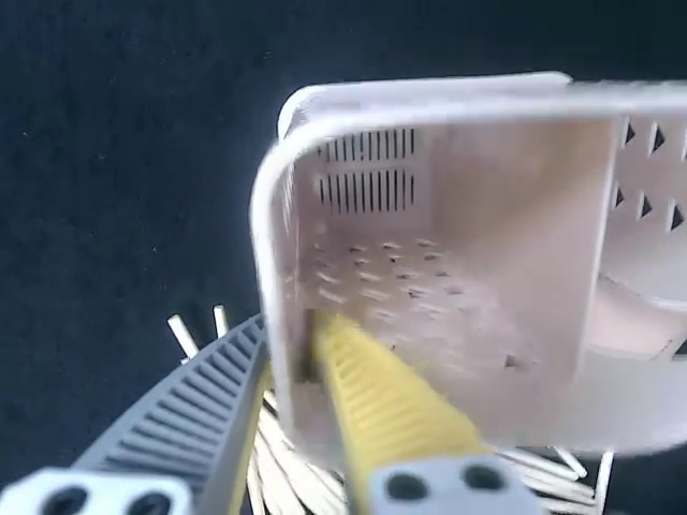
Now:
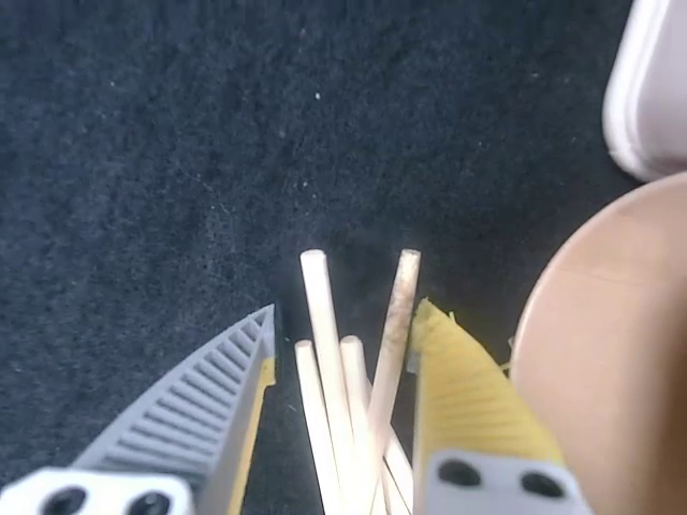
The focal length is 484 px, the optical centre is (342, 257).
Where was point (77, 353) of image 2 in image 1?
[84, 390]
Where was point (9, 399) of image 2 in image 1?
[58, 421]
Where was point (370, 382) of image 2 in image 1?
hidden
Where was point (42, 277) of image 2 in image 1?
[57, 358]
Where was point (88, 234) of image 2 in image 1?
[73, 332]
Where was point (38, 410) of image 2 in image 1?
[73, 423]
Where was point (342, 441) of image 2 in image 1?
hidden
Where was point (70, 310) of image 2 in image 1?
[75, 370]
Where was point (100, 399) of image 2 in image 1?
[102, 410]
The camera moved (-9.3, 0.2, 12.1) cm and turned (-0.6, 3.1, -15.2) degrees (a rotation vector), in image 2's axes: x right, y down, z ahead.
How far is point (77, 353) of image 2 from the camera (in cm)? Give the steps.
Same point in image 1: (84, 390)
Lens distortion: small
Corrected for the turn = (84, 390) rotated by (0.6, -3.1, 15.2) degrees = (24, 311)
Disparity in x = 24 - 77 = -53 px
Pixels from centre = 24 - 342 = -318 px
Depth = (focal length * move right - pixels from centre * move ahead) / disparity = (484 * (-9.3) - (-318) * 12.1) / (-53) = (-4501.2 - (-3847.8)) / (-53) = -653.4 / (-53) = 12.3 cm
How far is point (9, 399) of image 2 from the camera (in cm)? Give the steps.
Same point in image 1: (58, 421)
Lens distortion: small
Corrected for the turn = (58, 421) rotated by (0.6, -3.1, 15.2) degrees = (-11, 335)
Disparity in y = 335 - 399 = -64 px
Pixels from centre = 335 - 257 = 78 px
Depth = (focal length * move down - pixels from centre * move ahead) / disparity = (484 * 0.2 - 78 * 12.1) / (-64) = (96.8 - 943.8) / (-64) = -847 / (-64) = 13.2 cm
